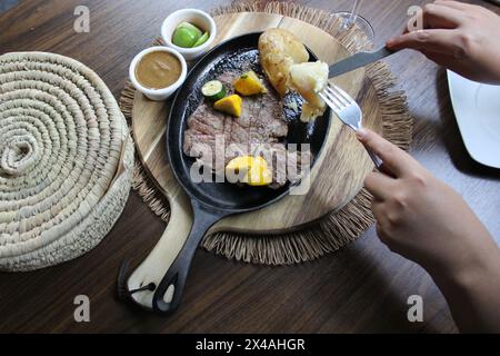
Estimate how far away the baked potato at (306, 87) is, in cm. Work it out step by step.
Endpoints: (308, 61), (308, 122)
Actual size ≈ 7.4 cm
Size in pixels = 122 − 61 = 61 px
Focal length ≈ 410 px
Depth = focal length × actual size / size in pixels = 410 × 7.4 / 61 = 49.7 cm
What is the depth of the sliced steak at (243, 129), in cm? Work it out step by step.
Endpoints: (184, 151), (298, 151)
Actual size ≈ 14.7 cm
Size in pixels = 298 − 184 = 114 px
Depth = focal length × actual size / size in pixels = 410 × 14.7 / 114 = 52.9 cm
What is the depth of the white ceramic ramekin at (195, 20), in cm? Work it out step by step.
Endpoints: (160, 34), (216, 34)
Actual size ≈ 7.6 cm
Size in pixels = 216 − 160 = 56 px
Depth = focal length × actual size / size in pixels = 410 × 7.6 / 56 = 55.6 cm
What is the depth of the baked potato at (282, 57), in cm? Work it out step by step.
Endpoints: (272, 28), (282, 96)
Actual size ≈ 8.9 cm
Size in pixels = √((282 − 272)² + (96 − 28)²) = 69 px
Depth = focal length × actual size / size in pixels = 410 × 8.9 / 69 = 52.9 cm
